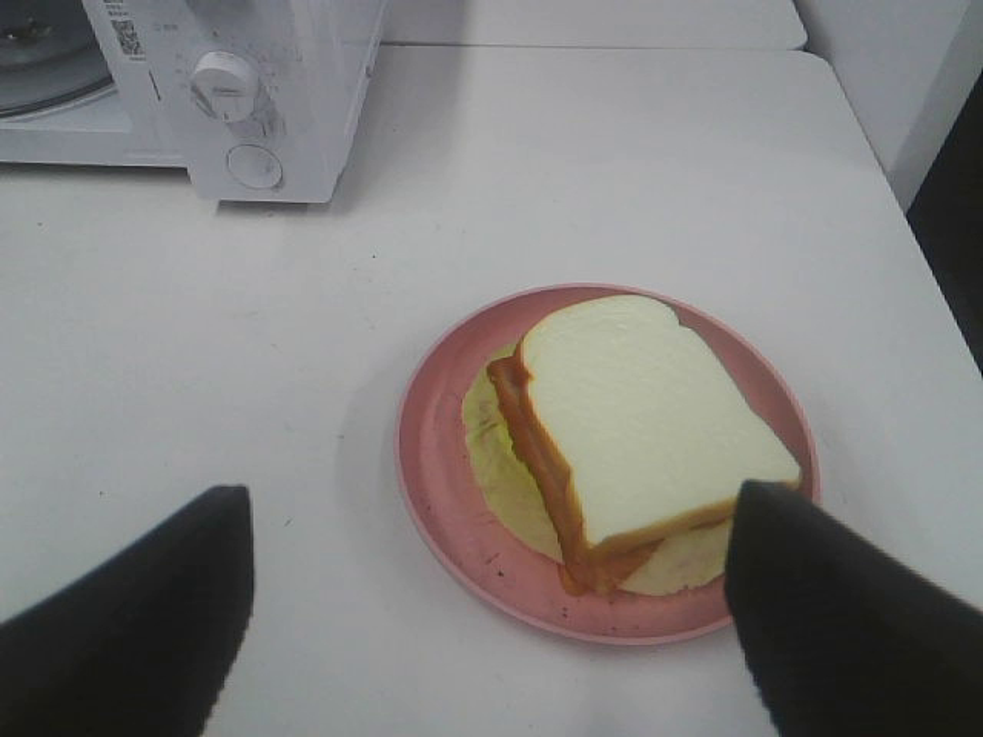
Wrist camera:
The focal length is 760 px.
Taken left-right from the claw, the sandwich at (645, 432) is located 0.077 metres right.
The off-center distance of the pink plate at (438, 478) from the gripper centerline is 0.022 metres left.
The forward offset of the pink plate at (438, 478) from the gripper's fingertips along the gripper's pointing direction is 0.242 metres.
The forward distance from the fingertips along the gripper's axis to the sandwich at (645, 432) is 0.219 metres.
